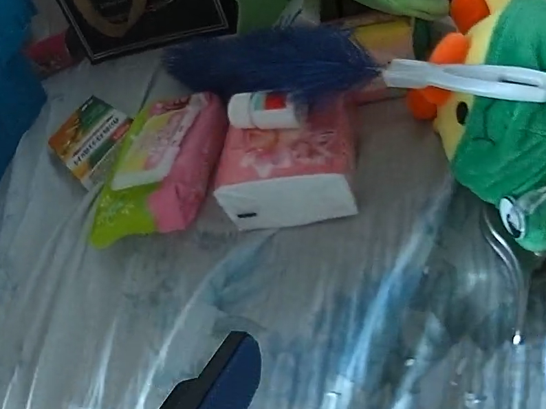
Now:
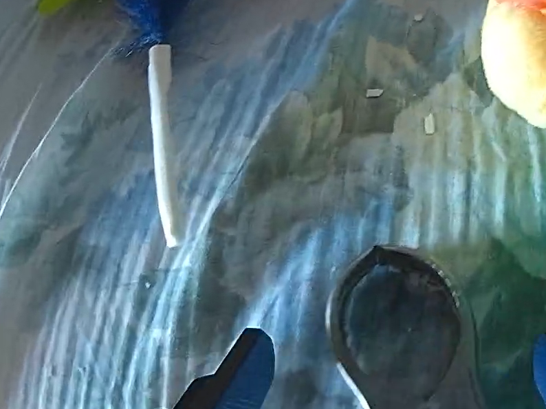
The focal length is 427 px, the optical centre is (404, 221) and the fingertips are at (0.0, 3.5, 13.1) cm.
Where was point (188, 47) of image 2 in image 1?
[245, 312]
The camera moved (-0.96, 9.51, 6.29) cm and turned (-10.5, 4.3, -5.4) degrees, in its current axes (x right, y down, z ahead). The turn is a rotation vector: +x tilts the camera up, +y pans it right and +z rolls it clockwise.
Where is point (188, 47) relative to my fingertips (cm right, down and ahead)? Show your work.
In image 1: (245, 312)
Lens distortion: too large to triangulate
Depth ≈ 19.5 cm
Right of the camera ≈ -11.7 cm
Down from the camera ≈ -9.4 cm
From the fingertips = (right, down, depth) − fingertips = (-11.7, -9.4, 19.5) − (0.0, 3.5, 13.1) = (-11.7, -12.9, 6.4) cm
Would the fingertips close on that exact spot? no
